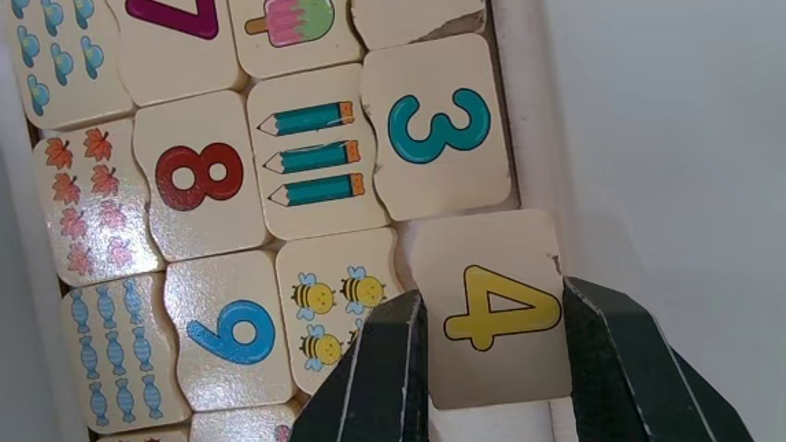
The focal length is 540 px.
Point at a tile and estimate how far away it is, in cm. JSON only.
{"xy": [312, 135], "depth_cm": 11.7}
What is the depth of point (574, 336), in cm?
9.1
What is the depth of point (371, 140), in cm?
11.6
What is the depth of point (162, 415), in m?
0.128
